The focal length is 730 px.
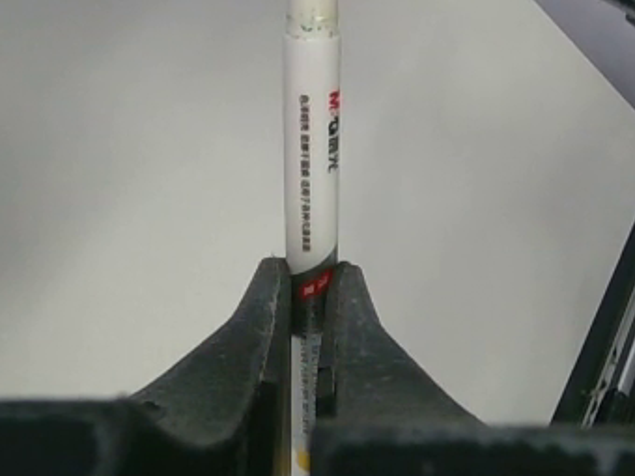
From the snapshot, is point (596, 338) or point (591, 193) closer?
point (596, 338)

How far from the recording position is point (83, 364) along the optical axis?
31.4 centimetres

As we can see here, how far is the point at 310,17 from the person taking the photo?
0.115 metres

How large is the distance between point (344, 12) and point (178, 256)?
20.2 centimetres

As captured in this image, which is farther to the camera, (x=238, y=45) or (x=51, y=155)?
(x=238, y=45)

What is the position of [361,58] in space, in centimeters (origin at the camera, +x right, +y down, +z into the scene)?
(2.8, -11.2, 45.0)

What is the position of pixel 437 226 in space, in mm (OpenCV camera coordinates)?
(72, -7, 437)

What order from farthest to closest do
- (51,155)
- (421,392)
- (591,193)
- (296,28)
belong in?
1. (591,193)
2. (51,155)
3. (296,28)
4. (421,392)

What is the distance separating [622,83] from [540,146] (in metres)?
0.168

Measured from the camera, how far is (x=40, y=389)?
0.302 metres

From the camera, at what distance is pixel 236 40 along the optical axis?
407 mm

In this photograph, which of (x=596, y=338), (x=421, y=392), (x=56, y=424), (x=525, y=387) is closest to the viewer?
(x=56, y=424)

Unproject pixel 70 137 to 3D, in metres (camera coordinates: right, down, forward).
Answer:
(-0.115, -0.047, 0.342)

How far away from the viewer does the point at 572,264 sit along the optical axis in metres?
0.486

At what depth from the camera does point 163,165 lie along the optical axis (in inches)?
14.21

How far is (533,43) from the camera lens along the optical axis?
54.5 cm

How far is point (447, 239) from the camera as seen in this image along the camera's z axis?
1.433 feet

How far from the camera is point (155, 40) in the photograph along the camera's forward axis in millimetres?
381

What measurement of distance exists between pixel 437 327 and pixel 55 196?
8.41 inches

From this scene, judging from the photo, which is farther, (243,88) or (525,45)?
(525,45)

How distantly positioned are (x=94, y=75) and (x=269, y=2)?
0.403 feet

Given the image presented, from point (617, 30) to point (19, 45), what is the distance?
464 millimetres

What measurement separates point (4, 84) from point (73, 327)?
4.58 inches
